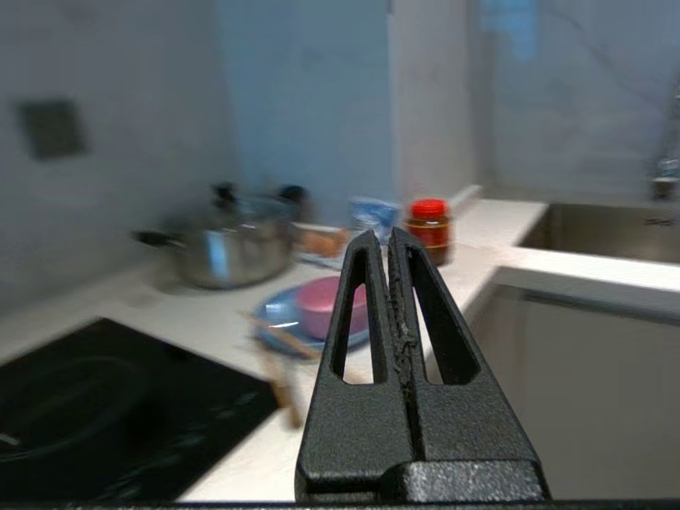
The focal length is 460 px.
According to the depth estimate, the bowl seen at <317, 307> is 649 millimetres from the camera.
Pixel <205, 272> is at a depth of 844 millimetres.
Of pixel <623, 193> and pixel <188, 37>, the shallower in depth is pixel <188, 37>.
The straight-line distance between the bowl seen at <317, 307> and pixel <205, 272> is 293 millimetres.
